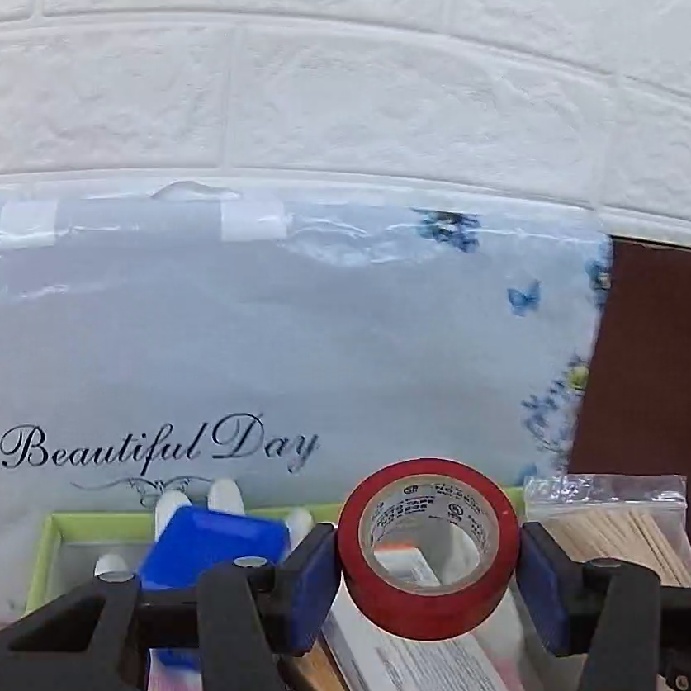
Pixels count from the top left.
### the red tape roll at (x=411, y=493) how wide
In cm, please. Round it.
Best guess: 4 centimetres.

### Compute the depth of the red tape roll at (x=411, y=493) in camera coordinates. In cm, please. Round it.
I'd say 15 centimetres.

